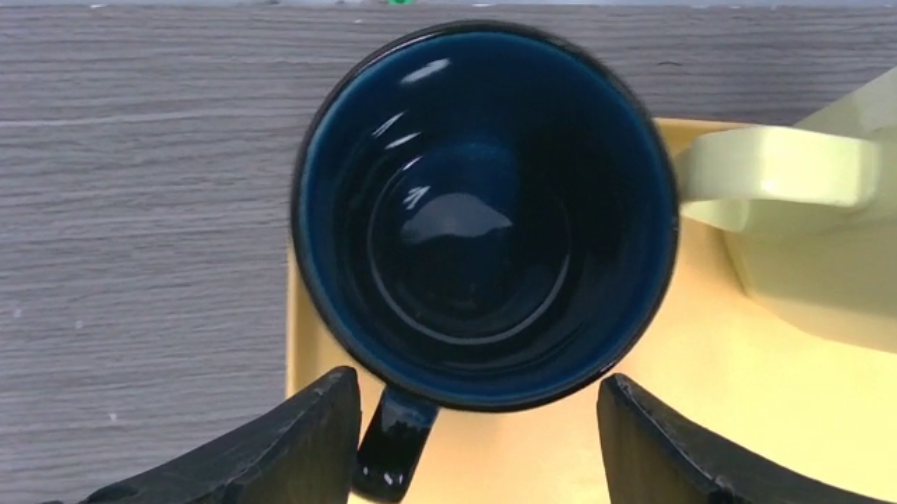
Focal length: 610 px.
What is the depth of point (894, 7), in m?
0.23
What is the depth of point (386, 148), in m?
0.13
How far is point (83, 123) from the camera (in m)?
0.21
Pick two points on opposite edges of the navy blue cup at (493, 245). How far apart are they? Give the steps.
True span ≈ 7.4 cm
Opposite edges: (309, 291), (677, 200)
Span in pixels = sqrt((677 - 309)^2 + (291 - 200)^2) = 379 px
